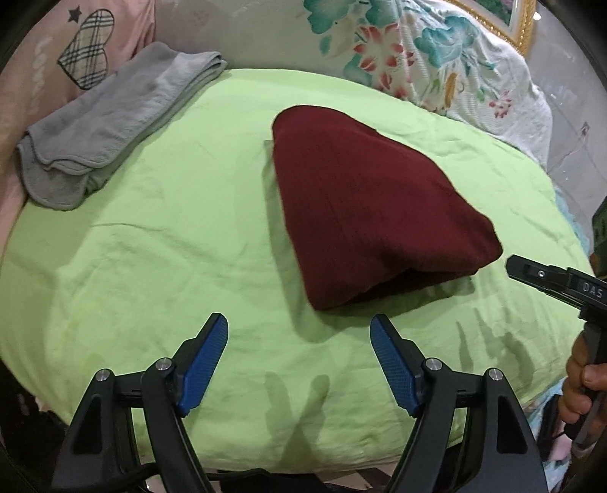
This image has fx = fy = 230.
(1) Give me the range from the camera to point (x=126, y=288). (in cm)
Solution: 17.1 cm
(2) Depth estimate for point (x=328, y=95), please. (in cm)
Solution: 42.6 cm
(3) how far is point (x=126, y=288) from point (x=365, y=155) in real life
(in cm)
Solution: 26.5 cm
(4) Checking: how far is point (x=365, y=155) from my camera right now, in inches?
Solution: 8.6 in
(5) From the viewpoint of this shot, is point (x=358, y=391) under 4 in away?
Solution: no
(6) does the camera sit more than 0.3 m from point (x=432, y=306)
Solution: no
